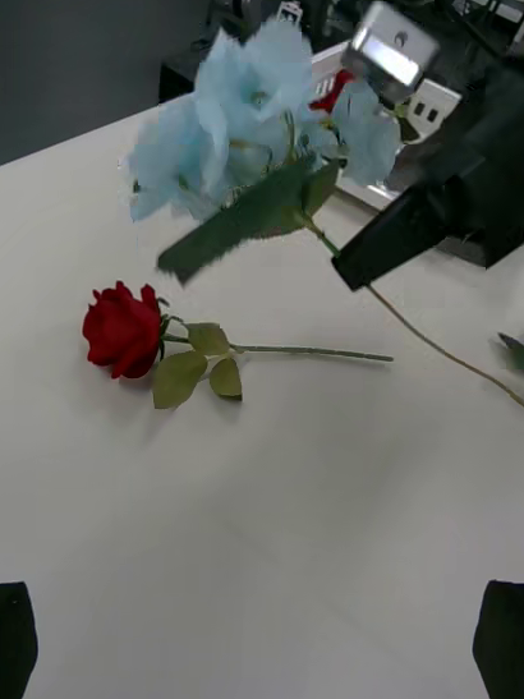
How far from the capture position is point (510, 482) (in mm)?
484

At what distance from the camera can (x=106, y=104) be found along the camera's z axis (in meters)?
2.308

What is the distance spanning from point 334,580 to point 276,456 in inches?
4.33

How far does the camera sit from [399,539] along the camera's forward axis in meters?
0.419

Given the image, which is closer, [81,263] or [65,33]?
[81,263]

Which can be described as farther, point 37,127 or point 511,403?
point 37,127

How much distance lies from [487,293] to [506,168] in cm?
48.1

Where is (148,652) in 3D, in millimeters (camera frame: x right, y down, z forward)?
(-74, 200, 327)

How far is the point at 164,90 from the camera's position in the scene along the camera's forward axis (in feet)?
7.472

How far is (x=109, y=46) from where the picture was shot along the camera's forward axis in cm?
268.3

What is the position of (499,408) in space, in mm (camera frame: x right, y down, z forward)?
(256, 64, 542)

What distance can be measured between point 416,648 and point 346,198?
1.901 ft

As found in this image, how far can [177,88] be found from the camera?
2.230 m

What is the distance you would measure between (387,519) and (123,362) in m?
0.262

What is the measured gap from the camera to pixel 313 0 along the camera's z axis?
181.3 centimetres

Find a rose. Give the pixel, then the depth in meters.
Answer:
(122, 326), 0.420 meters

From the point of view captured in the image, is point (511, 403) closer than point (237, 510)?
No

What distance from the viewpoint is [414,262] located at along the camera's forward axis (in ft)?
2.217
